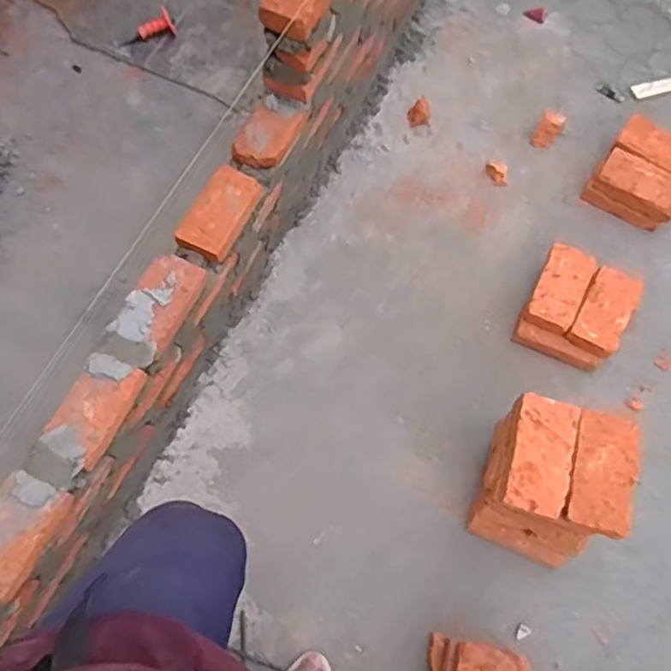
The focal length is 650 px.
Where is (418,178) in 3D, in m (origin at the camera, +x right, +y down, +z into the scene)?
(0.215, -0.409, 1.684)

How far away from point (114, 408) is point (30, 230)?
694 mm

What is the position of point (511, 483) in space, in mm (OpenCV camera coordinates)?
(298, 250, 1094)

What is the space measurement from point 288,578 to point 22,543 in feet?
1.675

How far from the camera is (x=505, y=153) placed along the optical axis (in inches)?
66.01

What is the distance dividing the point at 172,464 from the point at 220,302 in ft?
1.199

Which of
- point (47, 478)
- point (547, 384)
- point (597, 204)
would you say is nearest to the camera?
point (47, 478)

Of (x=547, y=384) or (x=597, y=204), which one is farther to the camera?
(x=597, y=204)

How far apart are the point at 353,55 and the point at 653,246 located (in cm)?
86.6

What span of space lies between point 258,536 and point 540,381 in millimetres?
700

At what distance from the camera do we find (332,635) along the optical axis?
126.5 centimetres

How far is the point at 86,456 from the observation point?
113.4 centimetres

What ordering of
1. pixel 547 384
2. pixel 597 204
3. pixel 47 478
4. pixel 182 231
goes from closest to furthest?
pixel 47 478 < pixel 182 231 < pixel 547 384 < pixel 597 204

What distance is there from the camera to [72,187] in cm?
164.7

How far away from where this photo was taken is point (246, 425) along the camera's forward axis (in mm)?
1434

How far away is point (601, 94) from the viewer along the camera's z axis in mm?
1720

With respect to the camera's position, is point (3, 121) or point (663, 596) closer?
point (663, 596)

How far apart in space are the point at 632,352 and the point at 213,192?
1.019 meters

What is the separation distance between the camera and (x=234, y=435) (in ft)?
4.678

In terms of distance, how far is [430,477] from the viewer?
4.545ft

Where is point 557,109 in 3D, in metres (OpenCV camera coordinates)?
(0.583, -0.592, 1.699)

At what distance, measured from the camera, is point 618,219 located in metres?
1.605

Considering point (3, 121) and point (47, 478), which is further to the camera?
point (3, 121)
